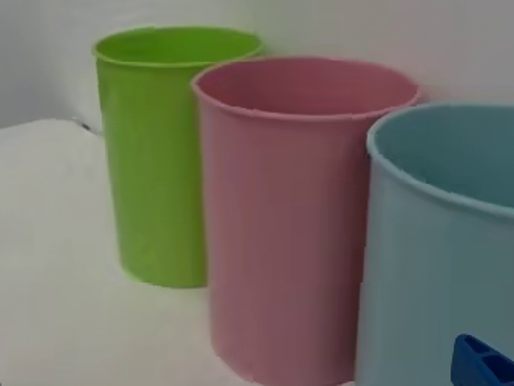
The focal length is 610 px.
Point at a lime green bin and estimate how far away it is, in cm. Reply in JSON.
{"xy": [159, 155], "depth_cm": 53.2}
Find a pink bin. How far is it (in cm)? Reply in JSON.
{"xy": [290, 215], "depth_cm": 39.8}
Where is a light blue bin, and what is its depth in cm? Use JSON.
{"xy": [460, 277], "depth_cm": 28.2}
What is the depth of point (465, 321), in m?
0.290
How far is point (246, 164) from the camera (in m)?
0.395
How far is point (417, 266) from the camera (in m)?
0.298
